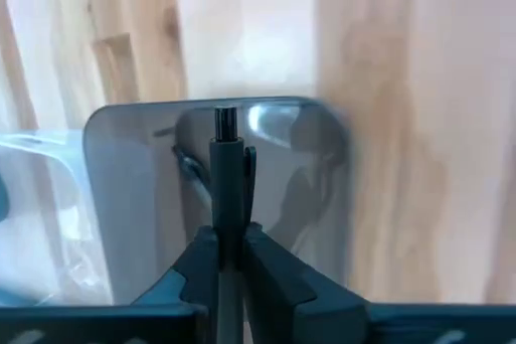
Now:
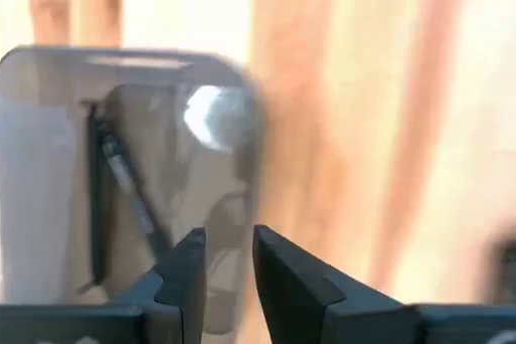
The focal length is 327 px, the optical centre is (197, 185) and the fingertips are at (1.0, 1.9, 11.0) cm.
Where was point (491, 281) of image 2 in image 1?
out of view
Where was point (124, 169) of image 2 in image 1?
[204, 186]
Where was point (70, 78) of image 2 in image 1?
[144, 119]
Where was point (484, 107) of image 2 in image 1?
out of view
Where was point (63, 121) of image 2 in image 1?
[143, 151]
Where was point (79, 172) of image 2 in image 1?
[162, 191]
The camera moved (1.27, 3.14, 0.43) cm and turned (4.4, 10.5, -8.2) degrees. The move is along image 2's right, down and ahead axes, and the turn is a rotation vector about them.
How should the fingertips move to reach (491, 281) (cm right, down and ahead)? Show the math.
Match in image 1: out of view, so can't triangulate
Estimated depth ≈ 18.3 cm
Right of the camera ≈ 16.7 cm
Down from the camera ≈ 5.5 cm
From the fingertips = (right, down, depth) - fingertips = (16.7, 5.5, 18.3) - (1.0, 1.9, 11.0) = (15.7, 3.6, 7.3) cm
Would closing now pinch that exact spot? no
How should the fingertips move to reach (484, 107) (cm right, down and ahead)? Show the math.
Match in image 1: out of view, so can't triangulate
Estimated depth ≈ 16.9 cm
Right of the camera ≈ 15.1 cm
Down from the camera ≈ -4.1 cm
From the fingertips = (right, down, depth) - fingertips = (15.1, -4.1, 16.9) - (1.0, 1.9, 11.0) = (14.1, -6.0, 5.9) cm
Would closing now pinch that exact spot? no
